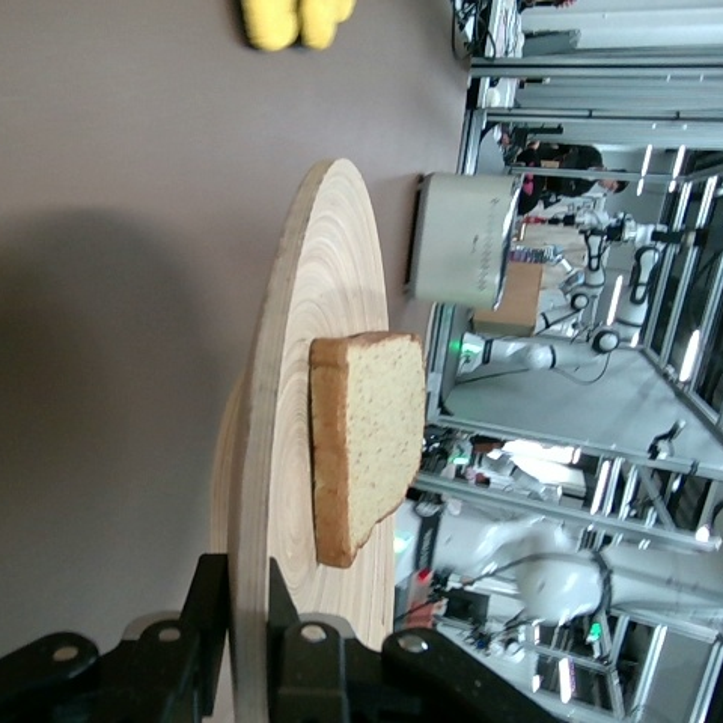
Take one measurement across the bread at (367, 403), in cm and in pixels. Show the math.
Actual size ≈ 10.5 cm
Edges: (366, 333), (370, 532)
Apparent size = √((370 - 366)² + (532 - 333)²) = 199 px
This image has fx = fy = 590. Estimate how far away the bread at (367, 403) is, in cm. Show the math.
Depth = focal length · actual size / apparent size = 590 · 10.5 / 199 = 31.1 cm
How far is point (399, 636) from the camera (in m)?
0.113
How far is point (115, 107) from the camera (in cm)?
29.3
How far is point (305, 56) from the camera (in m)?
0.503
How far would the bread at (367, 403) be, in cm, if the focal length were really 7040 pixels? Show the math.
Depth = focal length · actual size / apparent size = 7040 · 10.5 / 199 = 371.5 cm
